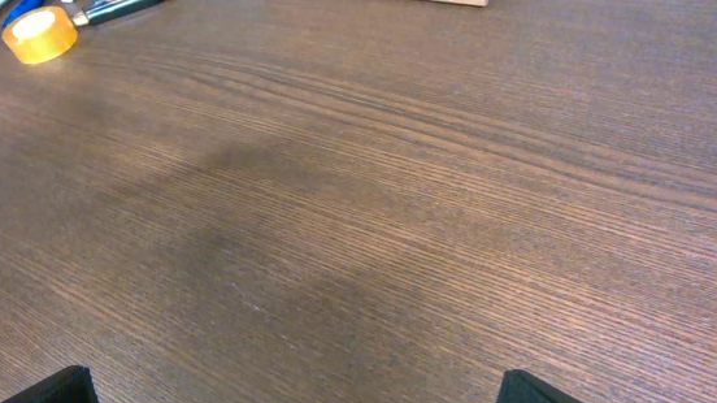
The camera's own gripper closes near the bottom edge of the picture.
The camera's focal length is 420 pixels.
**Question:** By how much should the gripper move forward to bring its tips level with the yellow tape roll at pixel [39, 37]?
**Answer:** about 12.4 in

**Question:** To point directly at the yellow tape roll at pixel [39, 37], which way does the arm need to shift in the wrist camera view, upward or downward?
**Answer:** up

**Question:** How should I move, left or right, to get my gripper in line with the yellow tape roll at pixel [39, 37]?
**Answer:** left

